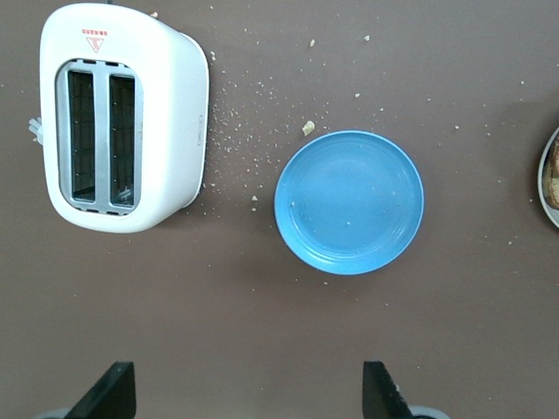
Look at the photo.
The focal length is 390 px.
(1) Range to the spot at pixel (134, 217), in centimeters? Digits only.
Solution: 39.3
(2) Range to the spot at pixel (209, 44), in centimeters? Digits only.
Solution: 50.7
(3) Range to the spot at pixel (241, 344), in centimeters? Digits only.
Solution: 61.4
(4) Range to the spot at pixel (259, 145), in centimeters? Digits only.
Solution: 53.4
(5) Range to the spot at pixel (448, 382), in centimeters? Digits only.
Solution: 60.5
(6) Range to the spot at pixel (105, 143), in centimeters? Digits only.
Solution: 38.4
